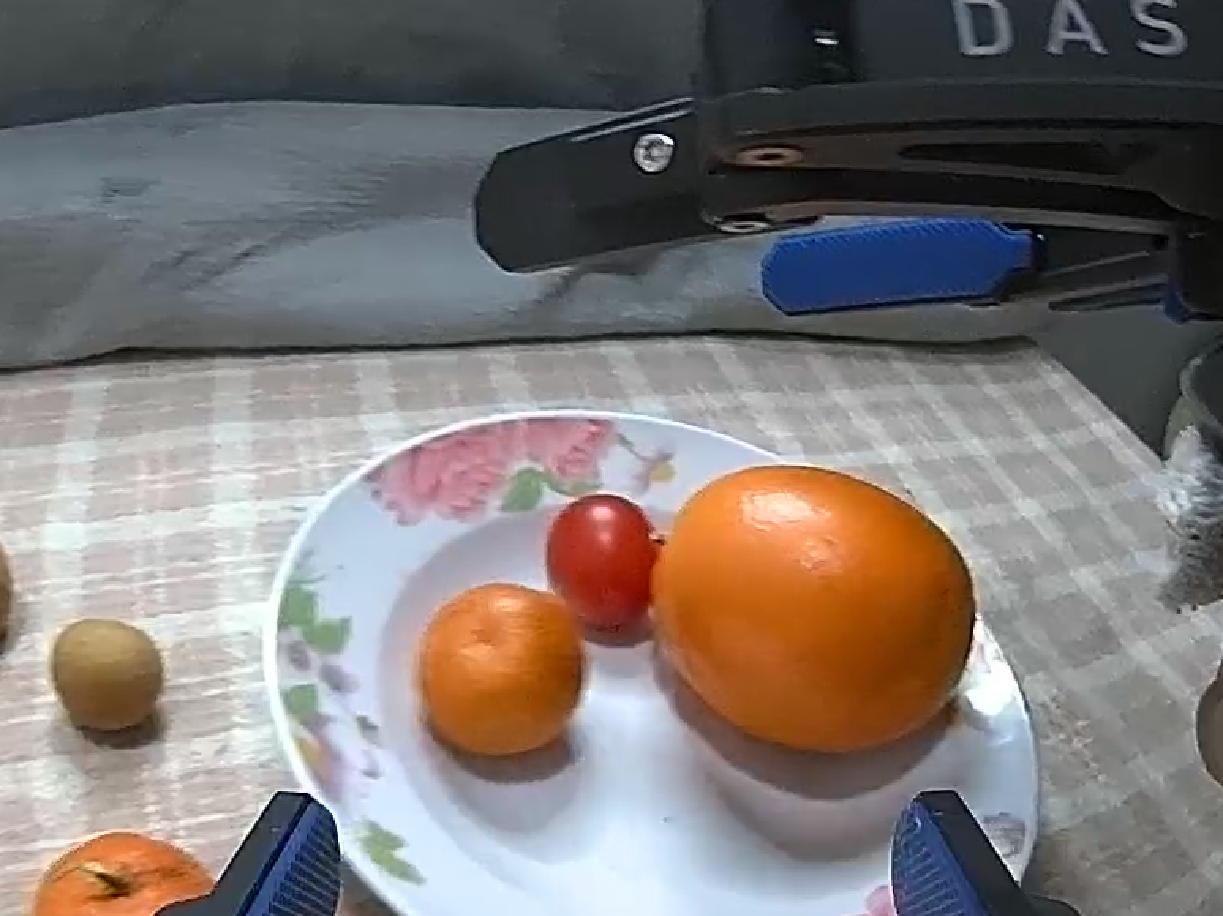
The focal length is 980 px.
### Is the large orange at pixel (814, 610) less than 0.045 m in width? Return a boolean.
false

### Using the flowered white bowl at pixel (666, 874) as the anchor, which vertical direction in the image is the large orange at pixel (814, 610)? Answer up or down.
up

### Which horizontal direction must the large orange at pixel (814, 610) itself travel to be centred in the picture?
left

